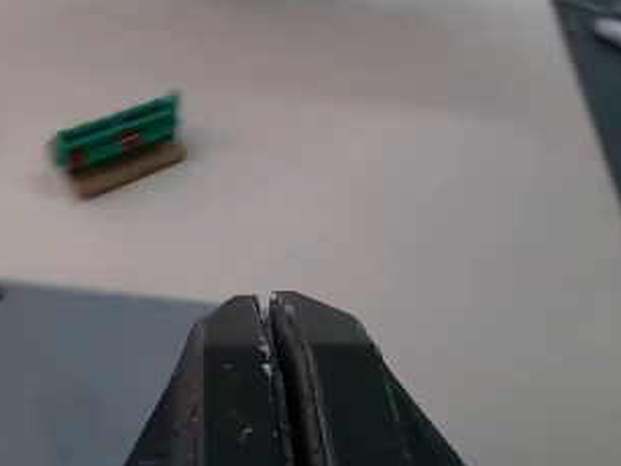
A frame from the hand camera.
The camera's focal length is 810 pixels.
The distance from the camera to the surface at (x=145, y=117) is 24.1 centimetres.
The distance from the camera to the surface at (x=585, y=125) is 30.1 centimetres.
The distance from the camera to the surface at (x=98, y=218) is 23.2 centimetres.
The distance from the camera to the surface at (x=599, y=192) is 27.9 centimetres.
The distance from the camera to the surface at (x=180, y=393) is 7.0 centimetres.
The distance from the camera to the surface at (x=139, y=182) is 24.4 centimetres.
